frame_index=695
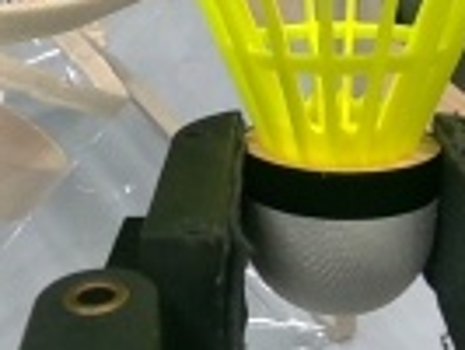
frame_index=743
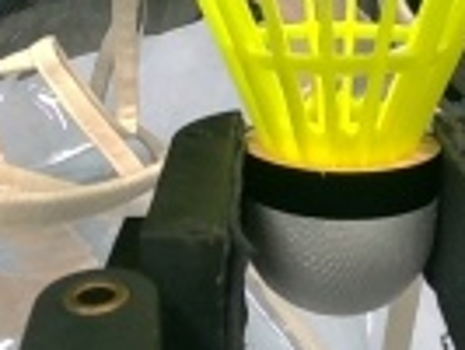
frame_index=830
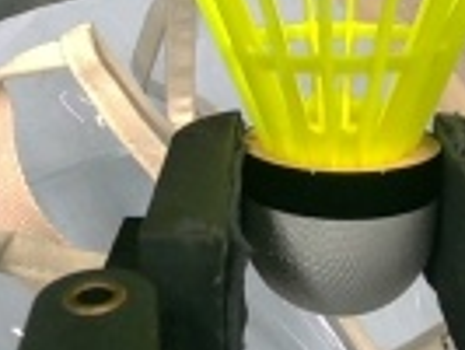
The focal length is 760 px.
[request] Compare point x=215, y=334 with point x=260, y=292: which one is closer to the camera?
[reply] point x=215, y=334
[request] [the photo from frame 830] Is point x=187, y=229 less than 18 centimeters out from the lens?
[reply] Yes
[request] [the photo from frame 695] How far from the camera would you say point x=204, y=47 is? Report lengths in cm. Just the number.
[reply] 48.0
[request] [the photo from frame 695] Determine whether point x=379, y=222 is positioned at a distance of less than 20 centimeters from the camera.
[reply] Yes
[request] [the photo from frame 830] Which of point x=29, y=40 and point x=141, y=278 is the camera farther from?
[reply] point x=29, y=40
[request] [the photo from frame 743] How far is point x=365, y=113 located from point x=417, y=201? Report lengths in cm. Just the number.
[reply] 1.3
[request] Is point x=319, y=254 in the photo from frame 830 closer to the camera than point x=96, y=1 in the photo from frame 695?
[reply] Yes
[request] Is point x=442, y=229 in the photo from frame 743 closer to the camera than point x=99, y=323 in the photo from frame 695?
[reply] No
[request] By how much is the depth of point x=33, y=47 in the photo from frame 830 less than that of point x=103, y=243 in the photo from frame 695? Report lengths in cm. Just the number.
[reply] 11.8
